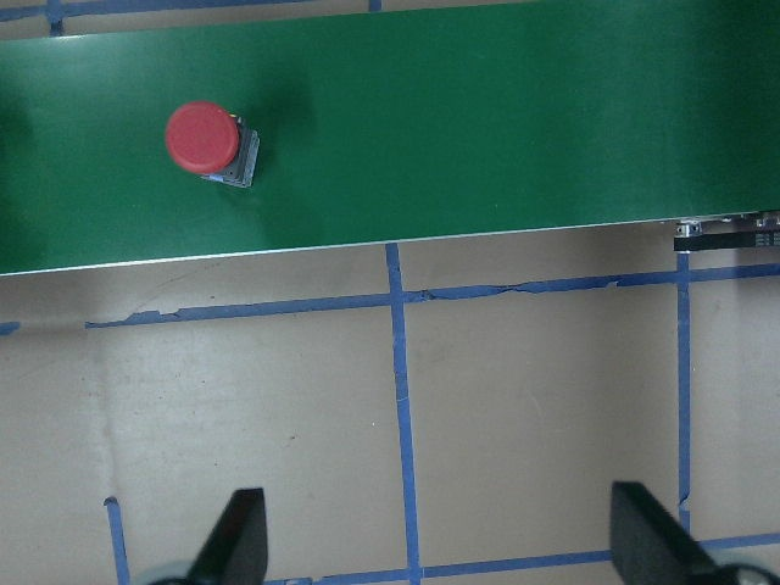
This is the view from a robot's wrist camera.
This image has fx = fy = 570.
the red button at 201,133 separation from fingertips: 23.6 centimetres
